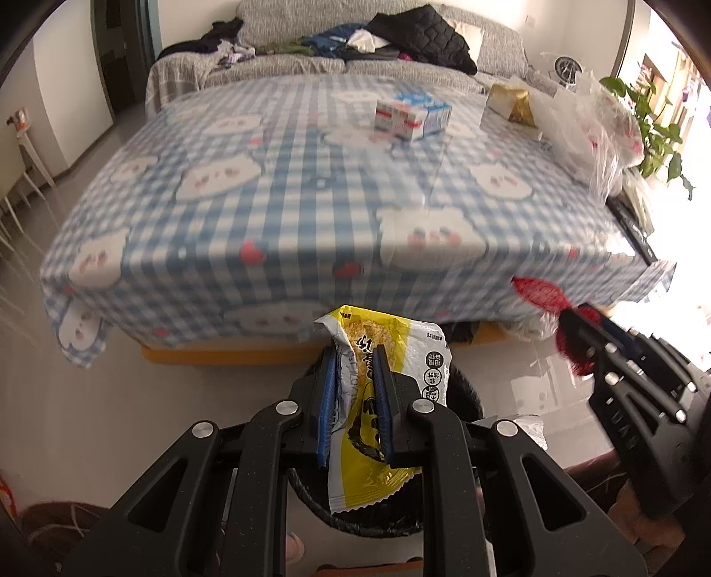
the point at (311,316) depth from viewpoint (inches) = 11.4
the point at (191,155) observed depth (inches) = 11.2
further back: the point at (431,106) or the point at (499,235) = point at (431,106)
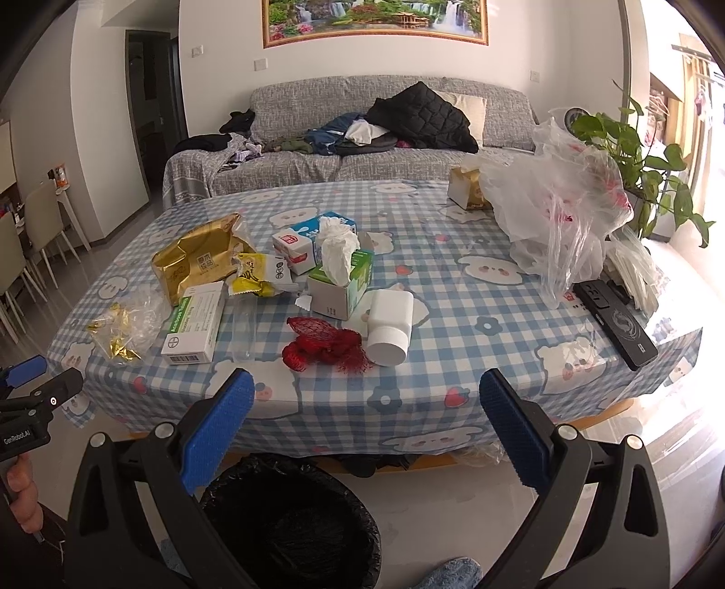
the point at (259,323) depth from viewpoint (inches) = 11.9
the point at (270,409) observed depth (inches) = 9.2
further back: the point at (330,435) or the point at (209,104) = point at (209,104)
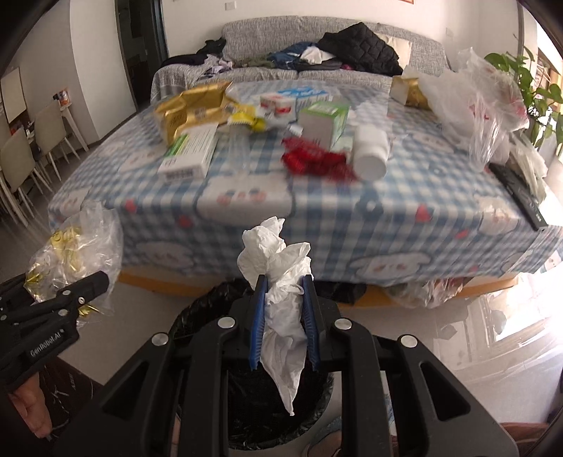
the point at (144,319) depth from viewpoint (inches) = 22.3
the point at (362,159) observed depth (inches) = 7.9
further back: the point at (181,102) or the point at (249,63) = point at (249,63)
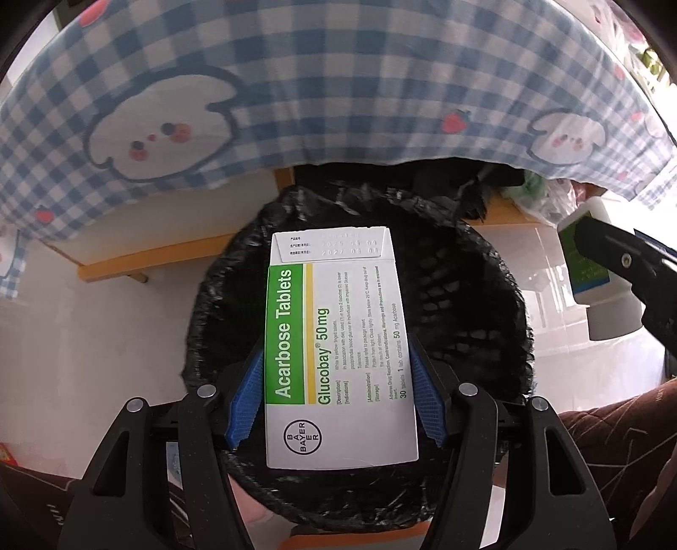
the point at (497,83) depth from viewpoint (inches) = 4.2
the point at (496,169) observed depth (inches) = 11.0
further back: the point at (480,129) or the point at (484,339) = point at (484,339)
